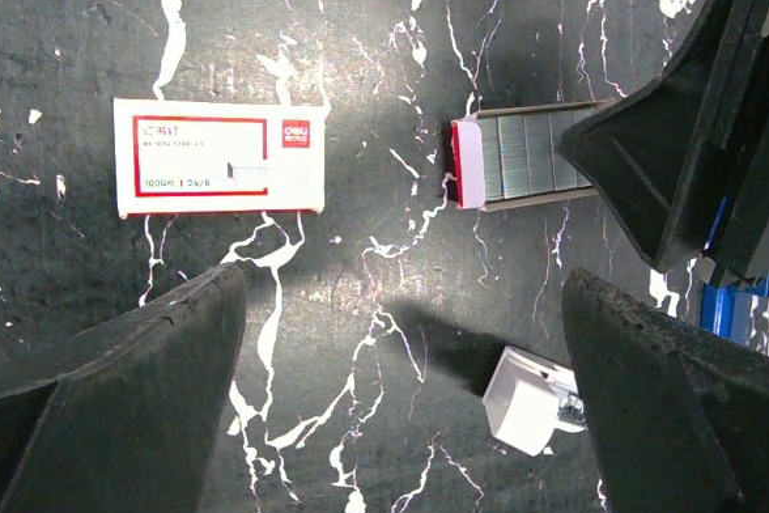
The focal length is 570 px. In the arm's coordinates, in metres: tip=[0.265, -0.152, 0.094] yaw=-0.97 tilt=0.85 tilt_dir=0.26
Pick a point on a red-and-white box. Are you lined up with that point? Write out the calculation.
Red-and-white box: at (215, 157)
Spot straight below the gripper: (330, 238)
Error right in the picture ≈ -0.043 m
Error up in the picture ≈ 0.032 m
Picture right, in the arm's axes = (cos(yaw), sin(yaw)) = (cos(-0.97), sin(-0.97)) = (0.565, -0.825)
Picture up, in the arm's axes = (-sin(yaw), cos(yaw)) = (0.825, 0.565)
Move = error right × picture right + error up × picture up = -0.043 × (0.565, -0.825) + 0.032 × (0.825, 0.565) = (0.002, 0.054) m
New position = tip + move = (0.265, -0.152) + (0.002, 0.054) = (0.267, -0.098) m
Distance to move = √(0.002² + 0.054²) = 0.054 m
Lined up (within 0.02 m)? 0.054 ≥ 0.02, so no
